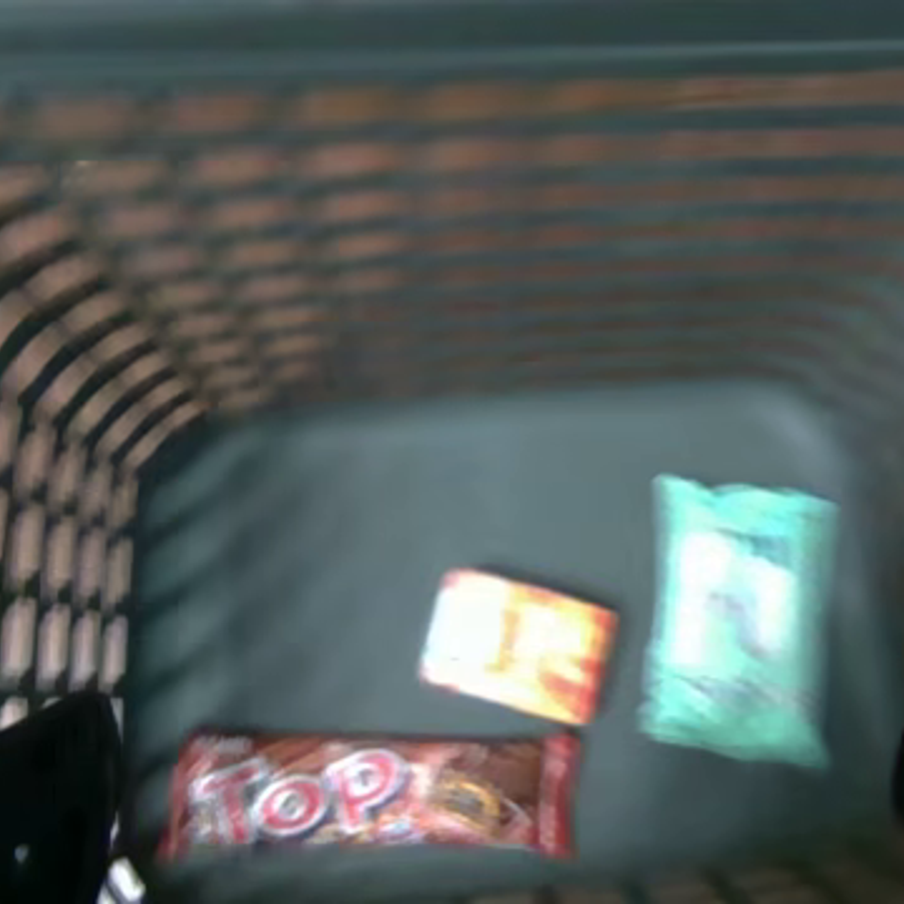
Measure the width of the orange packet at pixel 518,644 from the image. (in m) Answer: Roughly 0.056 metres.
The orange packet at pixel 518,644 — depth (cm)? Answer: It's roughly 37.5 centimetres from the lens.
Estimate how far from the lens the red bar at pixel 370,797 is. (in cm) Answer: It's 35.1 centimetres away.
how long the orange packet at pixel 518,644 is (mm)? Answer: I make the orange packet at pixel 518,644 about 85 millimetres.
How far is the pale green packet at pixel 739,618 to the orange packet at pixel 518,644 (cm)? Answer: Straight line: 10.4 centimetres.
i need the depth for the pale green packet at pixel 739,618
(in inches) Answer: 15.0 inches, roughly.
